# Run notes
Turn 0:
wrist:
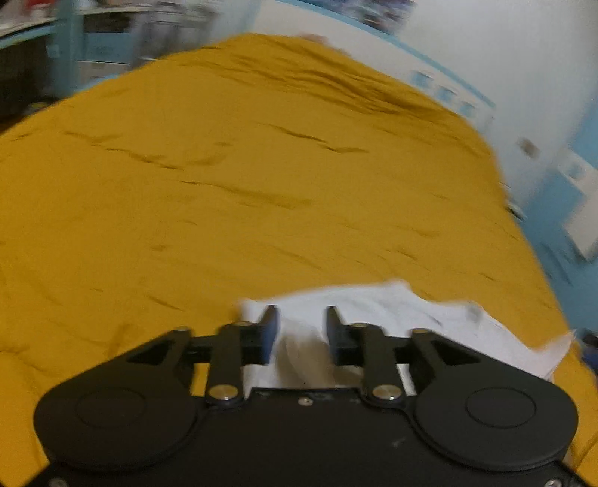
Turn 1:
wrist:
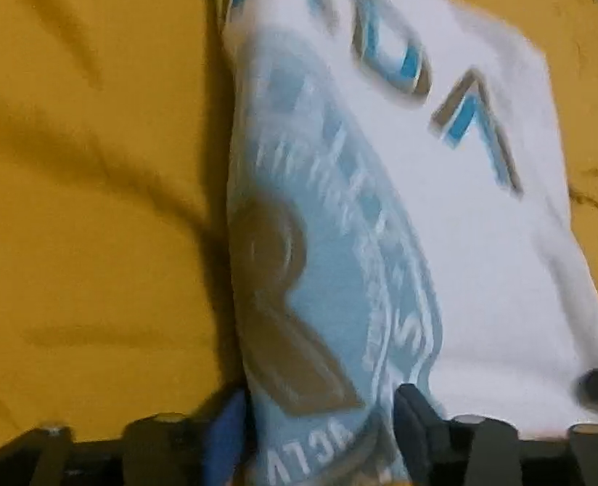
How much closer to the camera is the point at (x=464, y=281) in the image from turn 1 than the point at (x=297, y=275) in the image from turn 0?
7.7 centimeters

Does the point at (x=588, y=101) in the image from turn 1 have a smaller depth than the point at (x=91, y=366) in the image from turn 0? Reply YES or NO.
NO

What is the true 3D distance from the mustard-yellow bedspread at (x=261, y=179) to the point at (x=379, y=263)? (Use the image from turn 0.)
21.1 centimeters

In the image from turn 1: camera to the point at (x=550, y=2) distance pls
58.5 centimeters

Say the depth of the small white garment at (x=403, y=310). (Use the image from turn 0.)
30.9 centimeters

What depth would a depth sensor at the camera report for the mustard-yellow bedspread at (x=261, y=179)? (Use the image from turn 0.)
41.3 centimeters

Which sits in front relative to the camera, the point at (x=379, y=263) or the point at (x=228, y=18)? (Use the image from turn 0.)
the point at (x=379, y=263)

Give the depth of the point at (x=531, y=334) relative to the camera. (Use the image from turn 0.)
40.5 centimeters

